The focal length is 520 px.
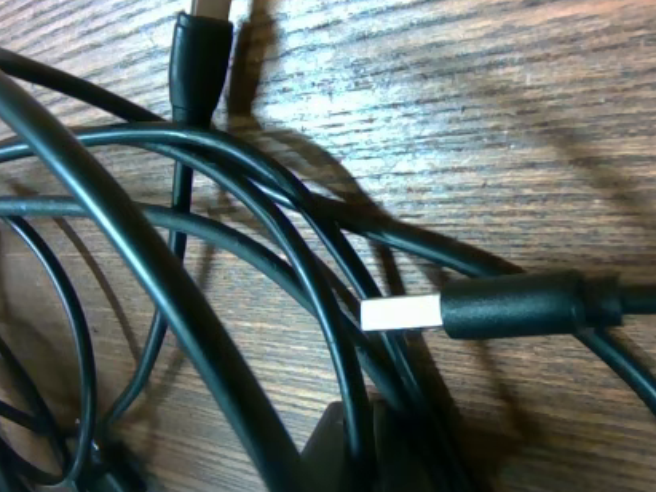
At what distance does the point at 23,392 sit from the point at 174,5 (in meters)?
0.132

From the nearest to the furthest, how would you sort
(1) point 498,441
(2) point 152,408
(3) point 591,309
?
(3) point 591,309 → (1) point 498,441 → (2) point 152,408

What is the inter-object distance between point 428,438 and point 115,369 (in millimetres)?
93

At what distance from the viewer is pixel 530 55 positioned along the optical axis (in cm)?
6.6

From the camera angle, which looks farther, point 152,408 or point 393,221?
point 152,408

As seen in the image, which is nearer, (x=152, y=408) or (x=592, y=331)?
(x=592, y=331)

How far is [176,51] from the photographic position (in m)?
0.086

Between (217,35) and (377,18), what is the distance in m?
0.027

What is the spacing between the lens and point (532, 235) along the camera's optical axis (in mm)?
72

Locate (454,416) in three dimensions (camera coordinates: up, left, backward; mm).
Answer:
(-29, -22, -87)

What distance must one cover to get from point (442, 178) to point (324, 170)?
0.85 inches

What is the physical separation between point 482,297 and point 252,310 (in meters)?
0.055

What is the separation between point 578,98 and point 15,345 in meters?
0.178

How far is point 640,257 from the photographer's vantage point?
0.213ft

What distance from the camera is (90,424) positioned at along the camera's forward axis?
0.145m

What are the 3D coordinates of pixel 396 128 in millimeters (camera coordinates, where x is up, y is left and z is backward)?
(18, -11, -80)

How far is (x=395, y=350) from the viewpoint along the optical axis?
86 mm

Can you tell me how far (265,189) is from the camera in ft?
0.294

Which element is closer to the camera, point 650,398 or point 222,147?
point 650,398

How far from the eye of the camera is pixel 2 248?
0.160 meters

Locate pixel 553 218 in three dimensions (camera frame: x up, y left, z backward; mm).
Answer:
(4, -31, -70)

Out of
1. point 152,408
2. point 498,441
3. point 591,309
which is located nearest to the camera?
point 591,309

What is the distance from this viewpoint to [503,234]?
0.244 feet
